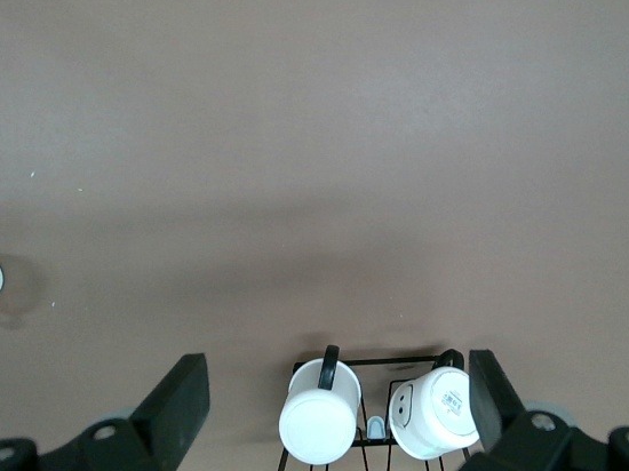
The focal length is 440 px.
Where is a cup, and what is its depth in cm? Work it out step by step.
Location: (318, 414)
Edges: (286, 399), (357, 411)
Size in the image = √((357 − 286)² + (411 − 399)²) = 72 px
Actual size ≈ 8.1 cm
Distance from the camera = focal length × actual size ÷ size in the image = 440 × 8.1 ÷ 72 = 49.5 cm
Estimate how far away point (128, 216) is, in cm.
61.1
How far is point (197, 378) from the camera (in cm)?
14.0
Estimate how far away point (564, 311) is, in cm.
63.3
